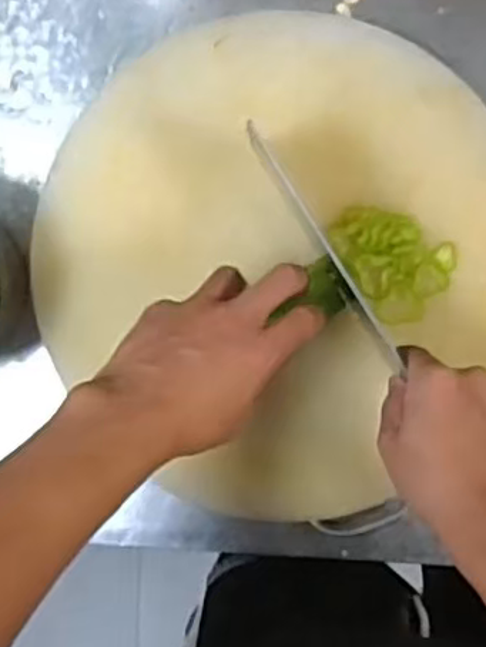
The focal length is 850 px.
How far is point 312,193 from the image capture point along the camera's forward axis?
2.011ft

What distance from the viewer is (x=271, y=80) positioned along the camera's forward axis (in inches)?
24.24

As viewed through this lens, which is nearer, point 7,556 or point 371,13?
point 7,556

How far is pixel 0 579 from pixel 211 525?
29.8 cm

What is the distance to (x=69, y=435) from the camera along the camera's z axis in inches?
17.17

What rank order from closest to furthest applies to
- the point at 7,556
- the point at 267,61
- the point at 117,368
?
the point at 7,556
the point at 117,368
the point at 267,61

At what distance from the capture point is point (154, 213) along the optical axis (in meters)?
0.628

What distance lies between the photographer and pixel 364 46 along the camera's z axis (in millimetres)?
610

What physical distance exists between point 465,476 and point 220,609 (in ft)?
1.008

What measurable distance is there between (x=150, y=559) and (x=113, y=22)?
1.012 m

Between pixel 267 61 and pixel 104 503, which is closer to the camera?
pixel 104 503

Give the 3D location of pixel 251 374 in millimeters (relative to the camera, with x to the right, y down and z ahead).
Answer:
(5, 29, 493)

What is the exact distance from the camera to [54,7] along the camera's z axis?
66.2 cm

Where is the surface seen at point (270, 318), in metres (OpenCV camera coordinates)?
(0.017, -0.003, 0.512)

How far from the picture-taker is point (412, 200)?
0.606 meters

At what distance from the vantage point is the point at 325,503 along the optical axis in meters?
0.642

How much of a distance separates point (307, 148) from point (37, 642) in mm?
1023

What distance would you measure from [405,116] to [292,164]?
89mm

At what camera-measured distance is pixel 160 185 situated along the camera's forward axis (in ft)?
2.050

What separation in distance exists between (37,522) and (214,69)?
0.354 meters

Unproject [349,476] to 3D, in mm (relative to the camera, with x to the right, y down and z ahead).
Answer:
(81, 115, 640)

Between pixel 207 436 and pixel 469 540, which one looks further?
pixel 207 436

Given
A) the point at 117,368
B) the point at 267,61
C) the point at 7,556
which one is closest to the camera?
the point at 7,556
